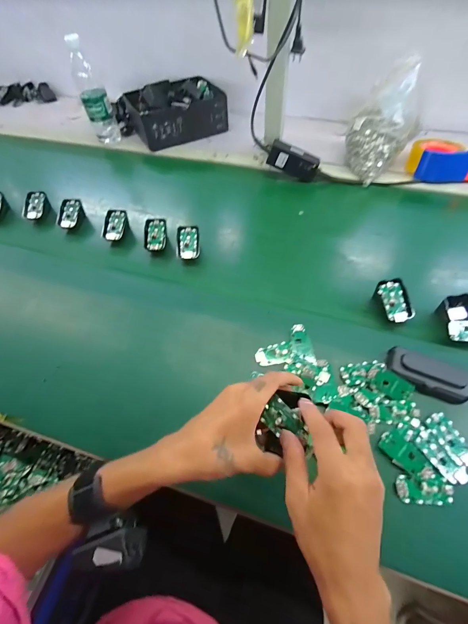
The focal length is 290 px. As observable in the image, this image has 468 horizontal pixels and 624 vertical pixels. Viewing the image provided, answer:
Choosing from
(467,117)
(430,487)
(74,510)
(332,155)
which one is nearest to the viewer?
(74,510)

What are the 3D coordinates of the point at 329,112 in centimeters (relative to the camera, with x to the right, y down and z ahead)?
(31.8, -66.2, 97.8)

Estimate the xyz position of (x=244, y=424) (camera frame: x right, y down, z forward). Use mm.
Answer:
(10, 106, 278)

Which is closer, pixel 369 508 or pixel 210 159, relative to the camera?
pixel 369 508

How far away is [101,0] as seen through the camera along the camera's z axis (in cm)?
105.9

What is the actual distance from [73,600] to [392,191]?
3.367 ft

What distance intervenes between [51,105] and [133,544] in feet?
4.335

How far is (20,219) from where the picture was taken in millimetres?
677

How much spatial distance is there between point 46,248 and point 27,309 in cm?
17.0

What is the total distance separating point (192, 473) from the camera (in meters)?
0.268

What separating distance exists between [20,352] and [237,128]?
781 mm

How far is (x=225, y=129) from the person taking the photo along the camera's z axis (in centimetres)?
84.1

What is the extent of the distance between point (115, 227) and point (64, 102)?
79.1 centimetres

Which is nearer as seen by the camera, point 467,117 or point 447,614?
point 447,614

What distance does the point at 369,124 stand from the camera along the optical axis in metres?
0.656

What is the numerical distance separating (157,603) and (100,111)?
1.034 metres

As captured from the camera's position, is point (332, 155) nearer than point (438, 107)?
Yes

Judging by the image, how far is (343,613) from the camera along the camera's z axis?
0.218 meters

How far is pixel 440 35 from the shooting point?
3.745ft

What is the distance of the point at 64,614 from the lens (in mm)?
451

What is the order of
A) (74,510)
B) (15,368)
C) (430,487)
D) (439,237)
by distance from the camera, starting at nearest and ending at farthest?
1. (74,510)
2. (430,487)
3. (15,368)
4. (439,237)

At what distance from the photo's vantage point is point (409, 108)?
0.572 meters

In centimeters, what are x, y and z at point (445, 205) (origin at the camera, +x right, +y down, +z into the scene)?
(51.6, -25.9, 71.8)
